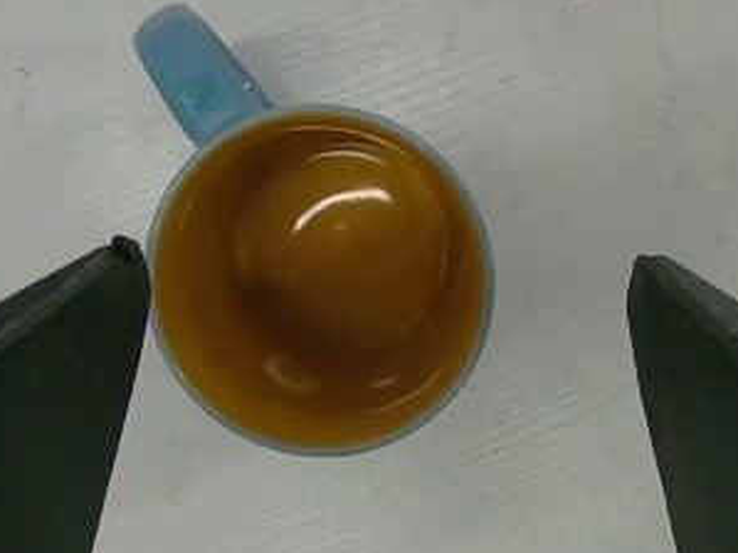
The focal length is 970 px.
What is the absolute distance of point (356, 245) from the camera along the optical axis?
0.856ft

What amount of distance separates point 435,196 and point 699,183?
0.455ft

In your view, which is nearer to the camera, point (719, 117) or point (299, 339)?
point (299, 339)

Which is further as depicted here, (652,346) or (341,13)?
(341,13)

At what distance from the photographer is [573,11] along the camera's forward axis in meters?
0.335

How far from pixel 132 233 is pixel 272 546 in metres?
0.122

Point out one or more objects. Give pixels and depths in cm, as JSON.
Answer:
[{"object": "mug", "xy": [322, 282], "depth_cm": 26.4}]

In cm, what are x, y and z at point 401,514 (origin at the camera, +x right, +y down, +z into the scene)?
(1.2, 8.4, 35.6)

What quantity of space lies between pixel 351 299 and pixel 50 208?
140 millimetres

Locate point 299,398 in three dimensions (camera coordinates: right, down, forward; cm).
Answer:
(-1.7, 3.0, 25.3)

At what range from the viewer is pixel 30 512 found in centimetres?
11.3

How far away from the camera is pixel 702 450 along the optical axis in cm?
11.3

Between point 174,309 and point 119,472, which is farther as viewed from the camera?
point 119,472

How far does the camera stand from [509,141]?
341 mm

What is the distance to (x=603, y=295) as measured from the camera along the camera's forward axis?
0.346 m

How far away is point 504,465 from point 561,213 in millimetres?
92

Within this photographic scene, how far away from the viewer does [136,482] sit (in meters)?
0.358

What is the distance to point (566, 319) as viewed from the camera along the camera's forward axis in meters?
0.347
